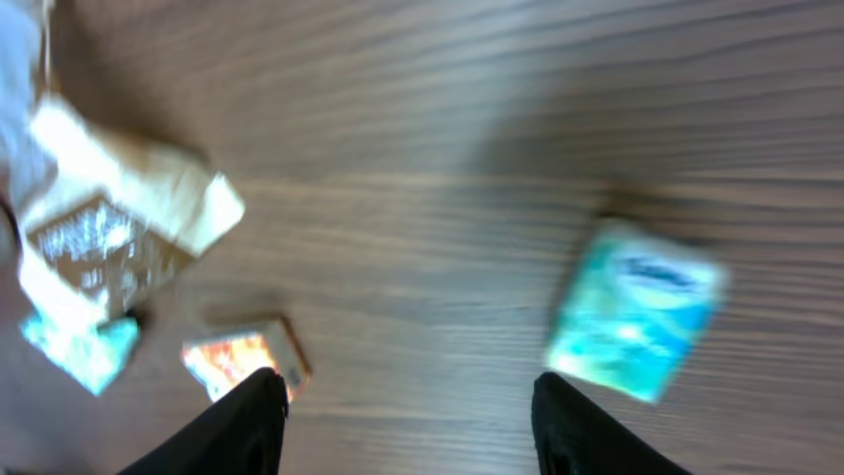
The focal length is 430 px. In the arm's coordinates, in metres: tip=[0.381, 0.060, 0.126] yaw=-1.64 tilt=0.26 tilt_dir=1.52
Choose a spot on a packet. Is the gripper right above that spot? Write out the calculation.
Packet: pixel (646, 294)
Where the gripper would land: (488, 197)
Error right in the picture: about 0.073 m
Error up in the picture: about -0.029 m
Picture right, in the arm's axes = (cos(yaw), sin(yaw)) = (cos(-1.64), sin(-1.64)) = (-0.069, -0.998)
Picture up, in the arm's axes = (-sin(yaw), cos(yaw)) = (0.998, -0.069)
Move = error right * picture right + error up * picture up = 0.073 * (-0.069, -0.998) + (-0.029) * (0.998, -0.069) = (-0.034, -0.071) m
Target = tip + move = (0.381, 0.060) + (-0.034, -0.071) = (0.347, -0.011) m
Length of the move = sqrt((-0.034)^2 + (-0.071)^2) = 0.079 m
Lined up (within 0.02 m)? 0.079 >= 0.02, so no
